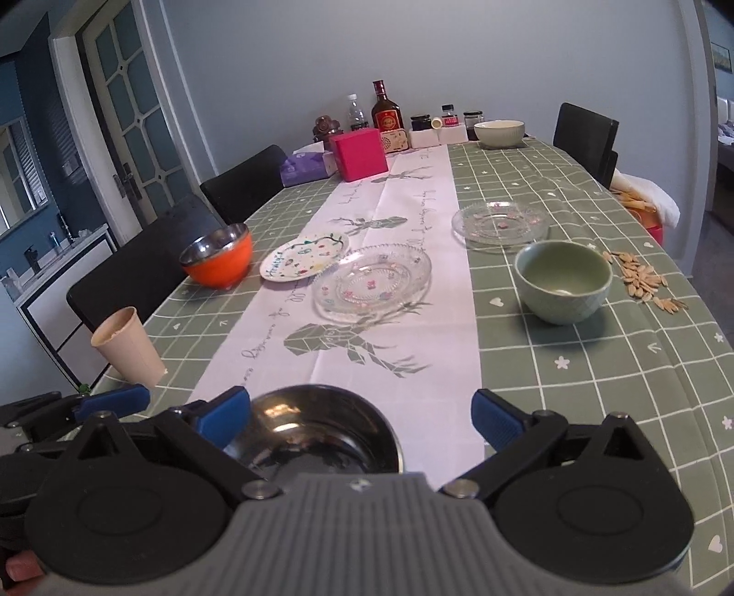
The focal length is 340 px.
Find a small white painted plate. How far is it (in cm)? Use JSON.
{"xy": [307, 255], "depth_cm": 51.8}
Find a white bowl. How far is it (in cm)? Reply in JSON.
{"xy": [495, 133], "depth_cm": 77.2}
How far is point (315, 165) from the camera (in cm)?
90.5
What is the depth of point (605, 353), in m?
0.240
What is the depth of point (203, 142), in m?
1.209
